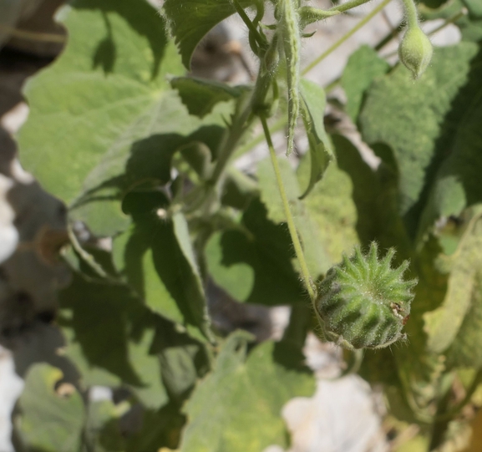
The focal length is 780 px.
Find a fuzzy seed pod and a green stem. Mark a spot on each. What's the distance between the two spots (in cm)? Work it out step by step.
Fuzzy seed pod: pixel (365, 301), depth ≈ 14.3 cm
Green stem: pixel (288, 213), depth ≈ 15.4 cm
Difference in the image plane ≈ 2.1 cm
Depth difference = 15.4 - 14.3 = 1.1 cm
Straight-line distance = √(difference in the image plane² + depth difference²) = √(2.1² + 1.1²) = 2.4 cm
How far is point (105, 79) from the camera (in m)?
0.20
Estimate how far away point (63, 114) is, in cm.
20.1
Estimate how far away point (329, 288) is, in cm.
14.5
